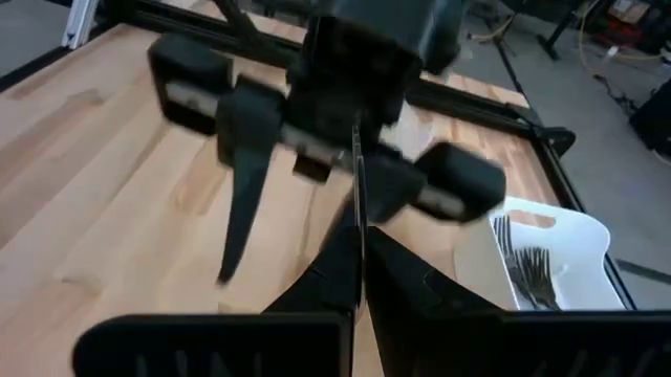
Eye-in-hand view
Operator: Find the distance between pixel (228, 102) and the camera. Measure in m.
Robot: 0.152
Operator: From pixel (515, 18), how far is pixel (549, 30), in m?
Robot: 0.482
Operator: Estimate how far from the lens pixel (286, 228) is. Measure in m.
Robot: 0.350
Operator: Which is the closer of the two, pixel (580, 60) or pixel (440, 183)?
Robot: pixel (440, 183)
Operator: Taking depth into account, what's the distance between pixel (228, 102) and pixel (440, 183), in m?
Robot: 0.110
